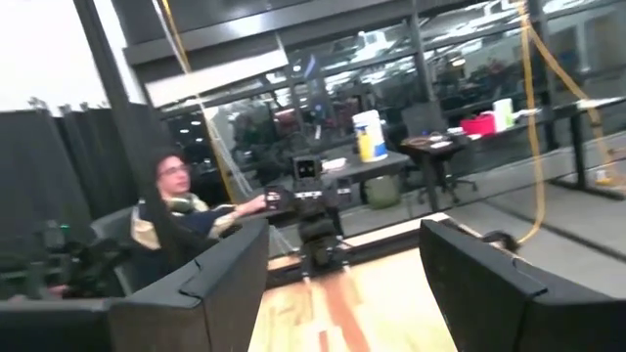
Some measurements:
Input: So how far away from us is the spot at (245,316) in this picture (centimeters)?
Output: 8.1 centimeters
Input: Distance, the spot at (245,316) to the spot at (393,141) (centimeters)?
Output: 395.4 centimeters
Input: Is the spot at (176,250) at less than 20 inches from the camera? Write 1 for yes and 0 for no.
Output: 0
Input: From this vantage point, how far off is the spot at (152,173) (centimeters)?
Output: 75.7 centimeters
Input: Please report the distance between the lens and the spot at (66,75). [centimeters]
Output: 246.4 centimeters
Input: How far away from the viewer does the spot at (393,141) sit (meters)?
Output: 3.891 meters
